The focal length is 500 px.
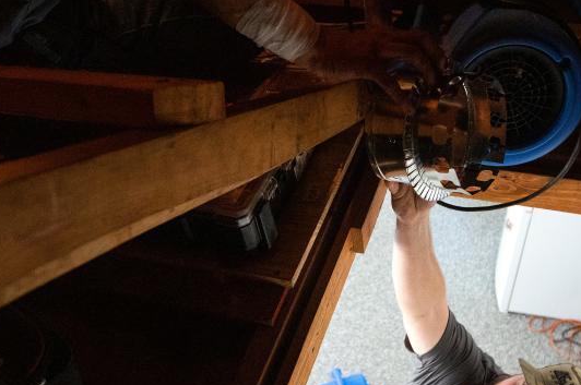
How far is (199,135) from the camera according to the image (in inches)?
18.8

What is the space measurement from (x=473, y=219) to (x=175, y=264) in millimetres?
2955

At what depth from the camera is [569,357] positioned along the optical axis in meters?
2.81

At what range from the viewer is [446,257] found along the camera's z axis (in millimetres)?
3368

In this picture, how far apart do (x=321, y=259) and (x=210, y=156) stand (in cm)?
75

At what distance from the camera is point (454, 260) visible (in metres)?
3.35

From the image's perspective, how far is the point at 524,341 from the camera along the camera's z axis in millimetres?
2897

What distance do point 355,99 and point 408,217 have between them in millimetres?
660

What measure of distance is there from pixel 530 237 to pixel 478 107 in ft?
7.05

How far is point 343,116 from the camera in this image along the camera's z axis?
0.87 metres

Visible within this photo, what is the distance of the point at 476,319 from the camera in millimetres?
3019

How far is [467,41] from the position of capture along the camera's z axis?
3.54 ft

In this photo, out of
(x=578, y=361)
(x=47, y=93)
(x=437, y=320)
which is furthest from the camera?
(x=578, y=361)

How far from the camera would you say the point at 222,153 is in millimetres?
518

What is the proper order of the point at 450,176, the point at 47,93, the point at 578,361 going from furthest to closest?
the point at 578,361
the point at 450,176
the point at 47,93

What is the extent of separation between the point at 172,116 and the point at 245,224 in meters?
0.55

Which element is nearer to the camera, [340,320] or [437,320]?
[437,320]

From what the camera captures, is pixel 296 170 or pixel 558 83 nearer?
pixel 558 83

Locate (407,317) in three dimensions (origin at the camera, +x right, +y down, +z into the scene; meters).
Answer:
(0.42, 0.45, 1.76)

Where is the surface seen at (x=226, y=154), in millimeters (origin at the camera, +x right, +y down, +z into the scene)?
(-66, -39, 526)

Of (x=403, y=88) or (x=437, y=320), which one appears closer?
(x=403, y=88)

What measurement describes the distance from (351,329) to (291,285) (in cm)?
219

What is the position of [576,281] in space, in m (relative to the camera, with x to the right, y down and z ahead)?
(1.62, 0.51, 2.78)
